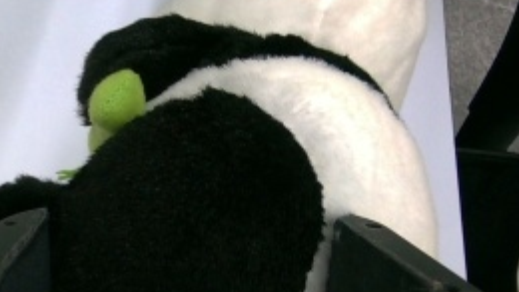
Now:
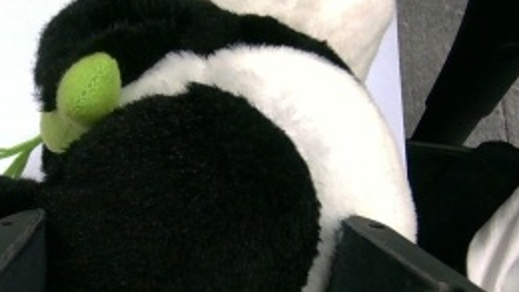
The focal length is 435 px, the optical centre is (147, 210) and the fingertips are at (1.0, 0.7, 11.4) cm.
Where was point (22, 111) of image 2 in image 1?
[75, 130]
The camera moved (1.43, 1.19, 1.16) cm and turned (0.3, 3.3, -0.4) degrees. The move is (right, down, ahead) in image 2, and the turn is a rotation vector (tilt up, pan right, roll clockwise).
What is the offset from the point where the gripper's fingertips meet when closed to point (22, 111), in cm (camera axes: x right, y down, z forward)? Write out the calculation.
Match in image 1: (75, 130)
Lens distortion: small
With the camera's turn undone = (75, 130) rotated by (-0.3, -3.3, 0.4) degrees = (50, 131)
Shift in x = 50 - 22 = 28 px
Pixels from centre = 50 - 147 = -97 px
Depth = (focal length × move right - pixels from centre × move ahead) / shift = (435 × 1.43 - (-97) × 1.16) / 28 = (622.05 - (-112.52)) / 28 = 734.57 / 28 = 26.2 cm
Right of the camera = (x - centre x) × depth / focal length = (22 - 147) × 26.2 / 435 = -7.5 cm
Down from the camera = (y - centre y) × depth / focal length = (111 - 210) × 26.2 / 435 = -6.0 cm
Offset = (right, down, depth) - fingertips = (-7.5, -6.0, 26.2) - (1.0, 0.7, 11.4) = (-8.5, -6.7, 14.8) cm
Between the fingers? no
